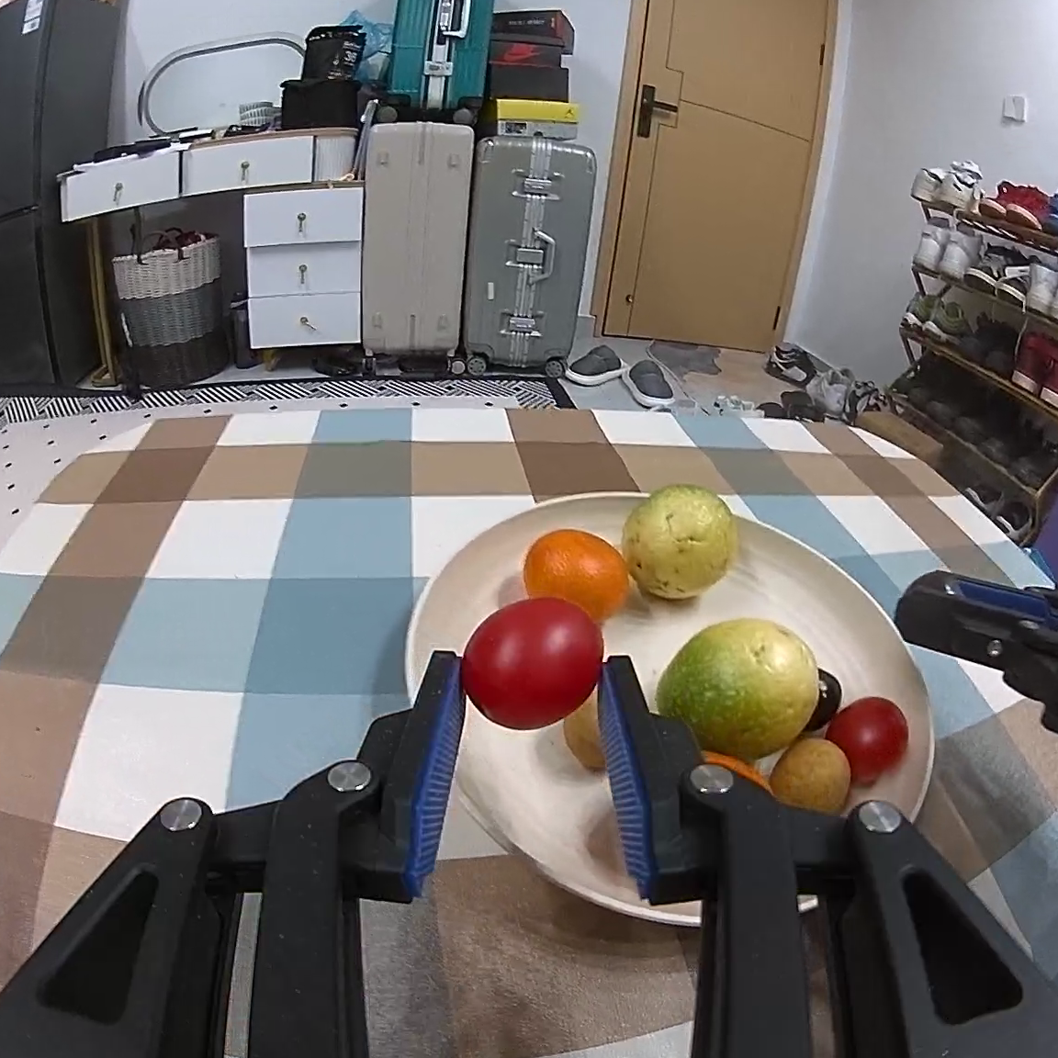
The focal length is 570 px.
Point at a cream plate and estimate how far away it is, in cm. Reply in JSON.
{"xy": [538, 804], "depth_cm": 18.1}
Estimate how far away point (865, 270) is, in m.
2.000
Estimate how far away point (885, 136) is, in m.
1.659
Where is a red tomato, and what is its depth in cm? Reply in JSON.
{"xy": [534, 658], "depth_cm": 11.8}
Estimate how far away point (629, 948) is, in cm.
14.0
